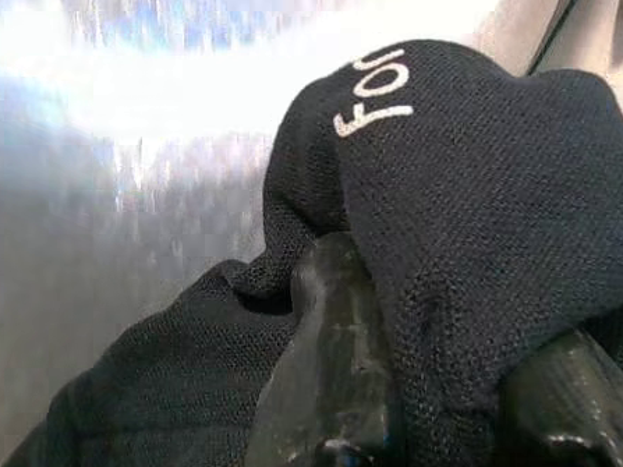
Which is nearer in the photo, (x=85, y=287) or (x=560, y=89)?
(x=560, y=89)

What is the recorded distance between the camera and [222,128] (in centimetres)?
20.5

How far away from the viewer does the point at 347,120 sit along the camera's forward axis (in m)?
0.09

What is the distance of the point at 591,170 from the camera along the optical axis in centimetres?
7.1

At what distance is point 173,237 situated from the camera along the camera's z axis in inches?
7.91

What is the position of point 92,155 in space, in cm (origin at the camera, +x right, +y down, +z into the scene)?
(-6.7, -2.4, 17.9)

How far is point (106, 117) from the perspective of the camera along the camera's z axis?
181 millimetres

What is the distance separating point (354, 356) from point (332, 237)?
0.098ft

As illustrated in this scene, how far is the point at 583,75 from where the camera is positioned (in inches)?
3.43

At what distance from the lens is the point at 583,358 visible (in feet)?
0.20

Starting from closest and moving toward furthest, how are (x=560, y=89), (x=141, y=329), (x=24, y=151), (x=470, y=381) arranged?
(x=470, y=381), (x=560, y=89), (x=141, y=329), (x=24, y=151)

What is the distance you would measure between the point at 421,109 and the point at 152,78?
0.432 ft

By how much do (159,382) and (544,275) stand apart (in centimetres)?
8.3

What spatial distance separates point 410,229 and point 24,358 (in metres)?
0.17

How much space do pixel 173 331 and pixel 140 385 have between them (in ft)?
0.04

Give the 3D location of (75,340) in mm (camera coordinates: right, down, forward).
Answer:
(-80, 36, 201)

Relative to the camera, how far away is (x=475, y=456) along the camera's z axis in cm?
6.1

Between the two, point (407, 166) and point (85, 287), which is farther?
point (85, 287)

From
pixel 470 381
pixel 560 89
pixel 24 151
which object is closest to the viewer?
pixel 470 381

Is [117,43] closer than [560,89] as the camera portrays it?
No

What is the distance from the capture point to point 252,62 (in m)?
0.21

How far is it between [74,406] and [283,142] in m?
0.07

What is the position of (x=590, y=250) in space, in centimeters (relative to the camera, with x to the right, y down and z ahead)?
(3.4, 0.2, 6.6)
